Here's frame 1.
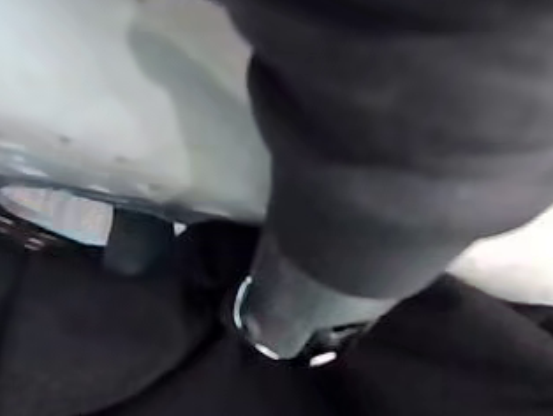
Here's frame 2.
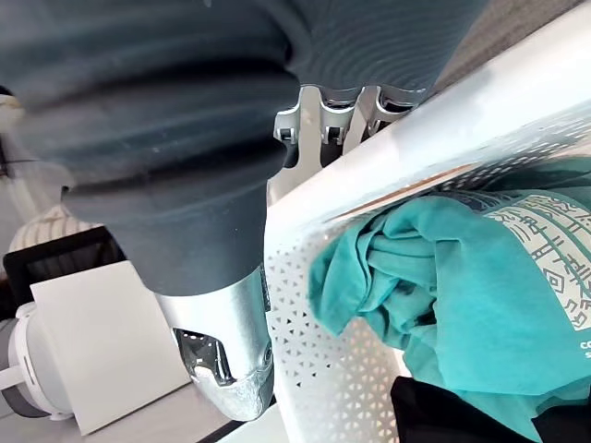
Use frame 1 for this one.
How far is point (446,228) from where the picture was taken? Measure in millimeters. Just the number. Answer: 74
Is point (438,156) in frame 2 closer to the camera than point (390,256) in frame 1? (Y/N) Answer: N.
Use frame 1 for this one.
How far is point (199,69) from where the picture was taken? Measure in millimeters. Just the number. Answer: 79
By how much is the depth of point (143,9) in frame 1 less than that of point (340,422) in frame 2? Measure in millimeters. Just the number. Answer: 158
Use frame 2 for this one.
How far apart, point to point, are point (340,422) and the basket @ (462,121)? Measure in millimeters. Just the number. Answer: 246
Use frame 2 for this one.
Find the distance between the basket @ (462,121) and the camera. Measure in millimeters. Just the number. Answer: 86
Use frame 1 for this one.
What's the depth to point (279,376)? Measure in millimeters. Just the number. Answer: 105
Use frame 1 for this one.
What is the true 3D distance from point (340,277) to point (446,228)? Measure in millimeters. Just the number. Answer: 16
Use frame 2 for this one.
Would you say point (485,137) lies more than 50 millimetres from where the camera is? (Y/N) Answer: Y.
